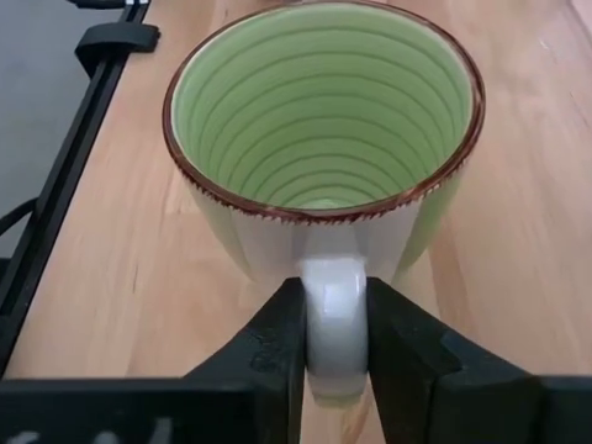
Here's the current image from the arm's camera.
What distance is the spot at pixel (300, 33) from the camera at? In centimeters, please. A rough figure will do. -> The depth is 13 cm.
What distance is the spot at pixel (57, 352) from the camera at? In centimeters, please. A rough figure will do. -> The depth is 18 cm.
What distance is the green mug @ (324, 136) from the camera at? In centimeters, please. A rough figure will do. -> The depth is 16 cm.
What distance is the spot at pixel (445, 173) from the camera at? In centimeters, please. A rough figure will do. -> The depth is 10 cm.
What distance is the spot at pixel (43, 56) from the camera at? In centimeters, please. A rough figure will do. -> The depth is 164 cm.
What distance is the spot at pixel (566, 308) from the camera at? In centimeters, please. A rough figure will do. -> The depth is 18 cm.
